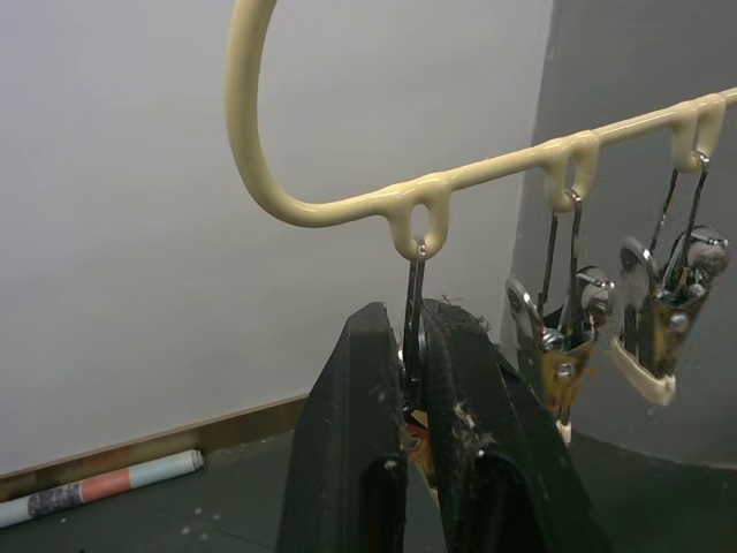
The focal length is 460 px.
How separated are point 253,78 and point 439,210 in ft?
0.167

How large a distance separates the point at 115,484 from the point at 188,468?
0.456 feet

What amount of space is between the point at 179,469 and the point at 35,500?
0.261m

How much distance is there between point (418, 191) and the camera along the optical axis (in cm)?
10.0

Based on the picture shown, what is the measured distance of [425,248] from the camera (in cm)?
10.8

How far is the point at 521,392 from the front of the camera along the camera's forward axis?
2.89 inches

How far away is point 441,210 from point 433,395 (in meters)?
0.046

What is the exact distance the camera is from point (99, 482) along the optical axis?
0.897 m

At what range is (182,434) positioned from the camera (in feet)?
3.093

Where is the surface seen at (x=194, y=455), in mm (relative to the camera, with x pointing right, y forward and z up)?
(-354, 943, -383)

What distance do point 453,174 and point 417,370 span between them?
0.157ft

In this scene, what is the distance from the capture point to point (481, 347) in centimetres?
7.8

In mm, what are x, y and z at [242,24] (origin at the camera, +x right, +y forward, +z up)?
(-18, 69, 38)

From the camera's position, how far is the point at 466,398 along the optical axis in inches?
2.61

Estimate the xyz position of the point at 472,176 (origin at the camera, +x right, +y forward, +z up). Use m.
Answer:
(0.027, 0.111, 0.024)

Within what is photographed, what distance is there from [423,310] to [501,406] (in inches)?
1.21

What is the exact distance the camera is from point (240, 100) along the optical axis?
0.074 meters

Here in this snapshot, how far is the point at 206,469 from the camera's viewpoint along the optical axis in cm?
94.8
